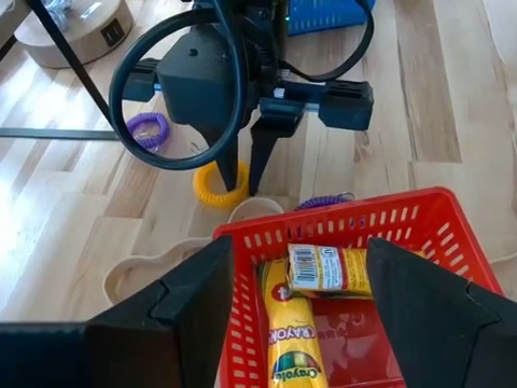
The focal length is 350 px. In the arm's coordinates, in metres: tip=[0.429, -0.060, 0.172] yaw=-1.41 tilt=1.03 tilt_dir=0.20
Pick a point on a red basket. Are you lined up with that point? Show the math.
Red basket: at (353, 313)
Going straight down, the gripper lands at: (301, 351)
Gap right in the image ≈ 0.038 m
Gap up in the image ≈ 0.033 m
Image right, in the arm's axes = (cos(yaw), sin(yaw)) = (cos(-1.41), sin(-1.41)) = (0.160, -0.987)
Image up, in the arm's axes = (-sin(yaw), cos(yaw)) = (0.987, 0.160)
Move = gap right × image right + gap up × image up = 0.038 × (0.160, -0.987) + 0.033 × (0.987, 0.160) = (0.039, -0.032) m
New position = tip + move = (0.429, -0.060) + (0.039, -0.032) = (0.468, -0.092) m
Distance to move = √(0.039² + (-0.032)²) = 0.050 m
Lined up (within 0.02 m)? 0.050 ≥ 0.02, so no
